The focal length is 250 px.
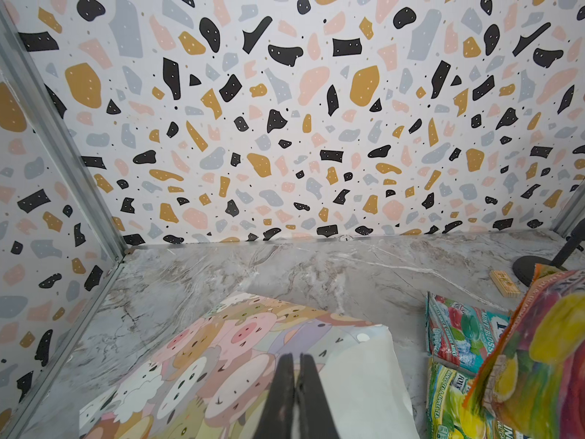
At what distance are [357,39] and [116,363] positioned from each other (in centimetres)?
64.9

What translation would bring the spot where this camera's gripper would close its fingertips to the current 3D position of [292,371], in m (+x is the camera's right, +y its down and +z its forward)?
(-0.002, -0.007, -0.010)

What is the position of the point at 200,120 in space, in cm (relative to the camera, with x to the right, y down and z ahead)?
(-17.7, -17.9, 49.3)

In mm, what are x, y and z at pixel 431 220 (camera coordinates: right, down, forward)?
(381, 5, 657)

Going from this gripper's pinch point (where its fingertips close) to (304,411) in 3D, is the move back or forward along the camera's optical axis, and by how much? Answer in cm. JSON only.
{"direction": "back", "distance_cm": 2.8}

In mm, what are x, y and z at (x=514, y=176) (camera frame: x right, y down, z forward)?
(554, -99, 597)

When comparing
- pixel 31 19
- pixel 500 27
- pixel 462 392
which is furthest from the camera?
pixel 500 27

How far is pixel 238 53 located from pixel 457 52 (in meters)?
0.399

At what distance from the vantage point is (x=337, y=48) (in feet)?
1.459

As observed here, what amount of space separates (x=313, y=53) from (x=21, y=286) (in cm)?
61.3

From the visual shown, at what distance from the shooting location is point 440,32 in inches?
17.35

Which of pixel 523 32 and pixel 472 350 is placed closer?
pixel 472 350

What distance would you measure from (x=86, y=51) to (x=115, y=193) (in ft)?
0.823

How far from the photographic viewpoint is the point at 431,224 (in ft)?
2.180

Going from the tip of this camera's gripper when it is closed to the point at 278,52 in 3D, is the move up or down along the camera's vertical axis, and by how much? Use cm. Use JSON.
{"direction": "up", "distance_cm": 32.6}

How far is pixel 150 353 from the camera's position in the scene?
40.6 centimetres

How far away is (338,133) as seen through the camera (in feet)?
1.719

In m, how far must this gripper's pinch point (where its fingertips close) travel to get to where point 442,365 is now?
0.378

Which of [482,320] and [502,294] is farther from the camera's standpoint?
[502,294]

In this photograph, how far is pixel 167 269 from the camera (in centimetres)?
55.3

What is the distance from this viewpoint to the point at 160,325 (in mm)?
445

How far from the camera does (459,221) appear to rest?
663mm

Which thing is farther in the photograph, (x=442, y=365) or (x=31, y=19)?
(x=31, y=19)

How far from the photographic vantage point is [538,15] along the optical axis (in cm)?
43.5

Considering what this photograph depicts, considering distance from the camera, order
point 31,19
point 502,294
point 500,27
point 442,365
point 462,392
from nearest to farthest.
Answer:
point 462,392
point 442,365
point 31,19
point 500,27
point 502,294

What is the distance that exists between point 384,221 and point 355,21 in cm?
41.4

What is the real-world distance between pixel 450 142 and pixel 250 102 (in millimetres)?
443
